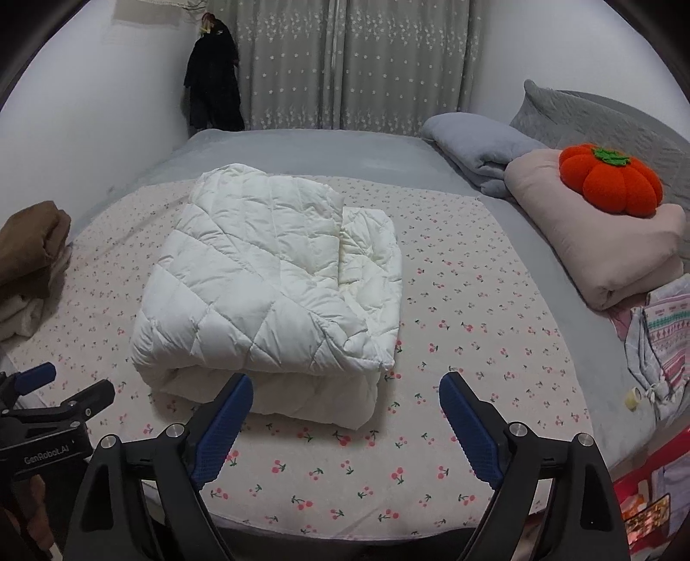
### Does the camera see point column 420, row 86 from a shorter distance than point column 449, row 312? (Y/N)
N

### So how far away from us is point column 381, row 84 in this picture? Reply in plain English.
Roughly 182cm.

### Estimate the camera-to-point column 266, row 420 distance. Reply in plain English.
Approximately 23cm.

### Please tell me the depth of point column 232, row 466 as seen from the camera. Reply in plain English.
Roughly 19cm.

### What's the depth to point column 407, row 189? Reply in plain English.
I'd estimate 69cm.

